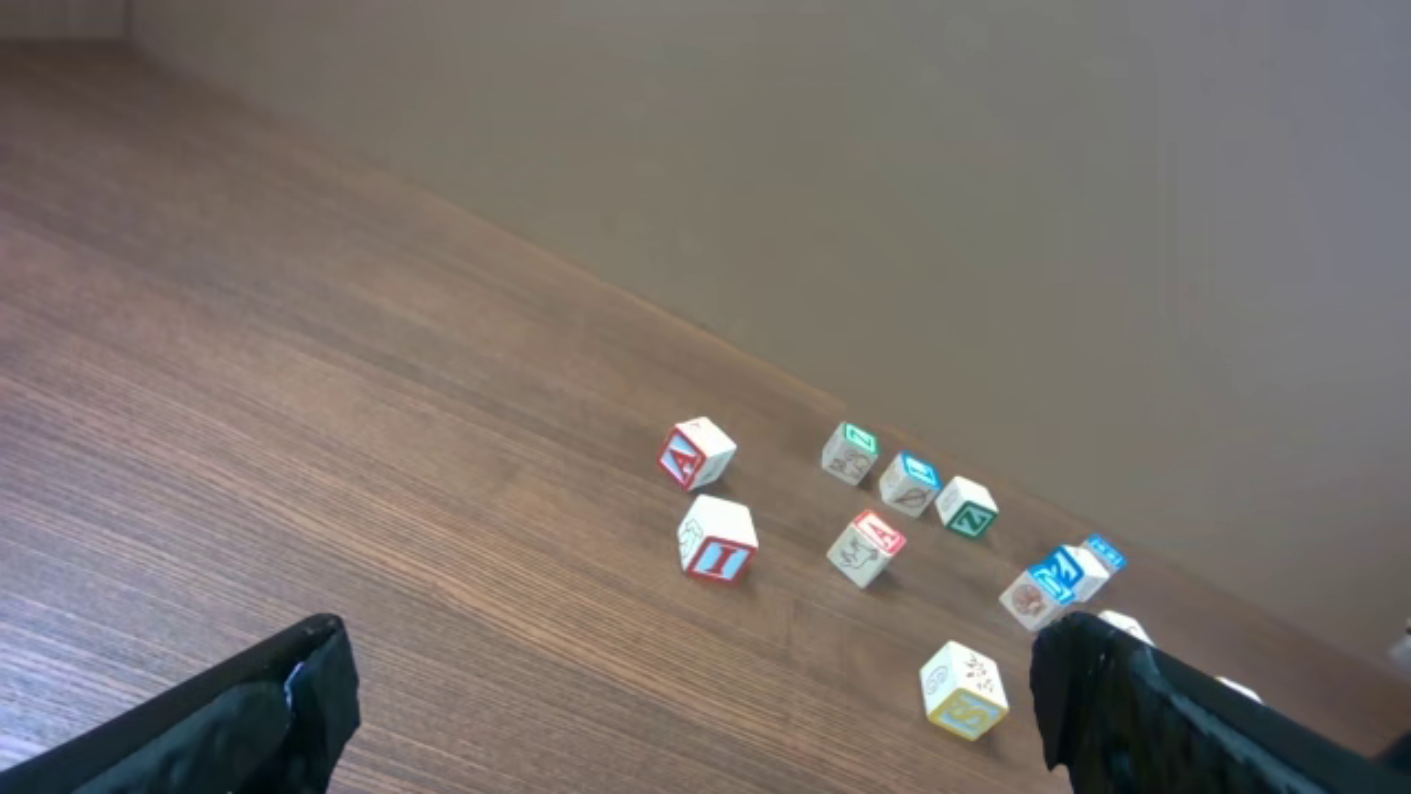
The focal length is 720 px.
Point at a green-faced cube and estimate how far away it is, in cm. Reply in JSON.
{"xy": [966, 508], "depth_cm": 52.5}
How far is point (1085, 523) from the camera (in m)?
0.661
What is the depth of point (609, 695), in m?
0.284
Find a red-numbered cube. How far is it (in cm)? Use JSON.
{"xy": [697, 451], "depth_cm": 41.3}
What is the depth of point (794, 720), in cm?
31.8
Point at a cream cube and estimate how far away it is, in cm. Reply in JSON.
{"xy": [962, 691], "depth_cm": 34.5}
